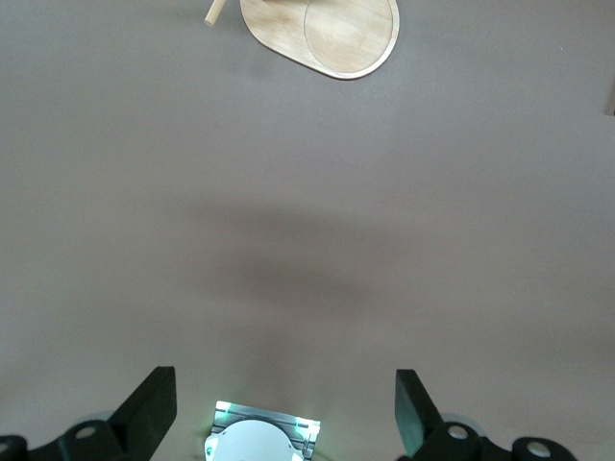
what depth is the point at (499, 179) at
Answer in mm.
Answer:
553 mm
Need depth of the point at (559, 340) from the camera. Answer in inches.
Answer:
24.6 in
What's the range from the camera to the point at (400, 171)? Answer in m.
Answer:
0.555 m
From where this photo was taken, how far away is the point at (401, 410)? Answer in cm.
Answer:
14.0 cm
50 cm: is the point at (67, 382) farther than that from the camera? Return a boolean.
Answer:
true
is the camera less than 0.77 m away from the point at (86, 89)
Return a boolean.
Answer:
true
